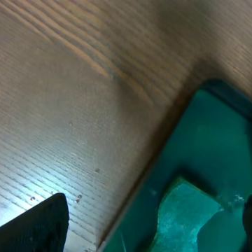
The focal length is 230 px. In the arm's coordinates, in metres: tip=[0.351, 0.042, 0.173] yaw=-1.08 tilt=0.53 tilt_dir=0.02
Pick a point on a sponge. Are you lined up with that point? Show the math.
Sponge: at (186, 209)
Where the gripper would land: (115, 156)
Error right in the image ≈ 0.081 m
Error up in the image ≈ -0.061 m
Image right, in the arm's axes = (cos(yaw), sin(yaw)) = (cos(-1.08), sin(-1.08)) = (0.471, -0.882)
Image up, in the arm's axes = (-sin(yaw), cos(yaw)) = (0.882, 0.471)
Move = error right × image right + error up × image up = 0.081 × (0.471, -0.882) + (-0.061) × (0.882, 0.471) = (-0.016, -0.100) m
New position = tip + move = (0.351, 0.042) + (-0.016, -0.100) = (0.335, -0.058) m
Length of the move = √((-0.016)² + (-0.100)²) = 0.101 m
Lined up (within 0.02 m)? 0.101 ≥ 0.02, so no
